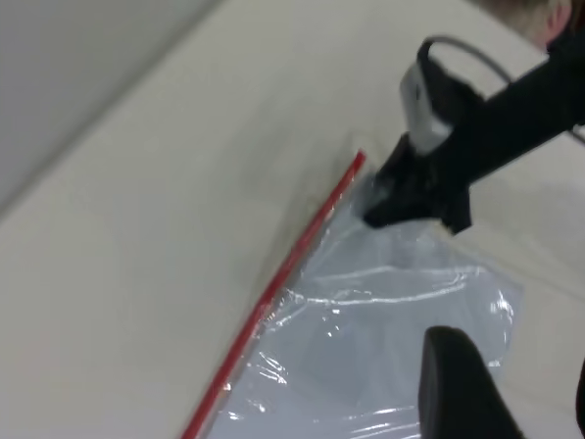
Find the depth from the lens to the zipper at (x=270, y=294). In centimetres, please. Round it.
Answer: The zipper at (x=270, y=294) sits about 55 cm away.
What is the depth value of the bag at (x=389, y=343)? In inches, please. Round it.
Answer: Roughly 22 in.
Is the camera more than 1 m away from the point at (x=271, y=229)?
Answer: No
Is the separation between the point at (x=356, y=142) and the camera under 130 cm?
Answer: Yes
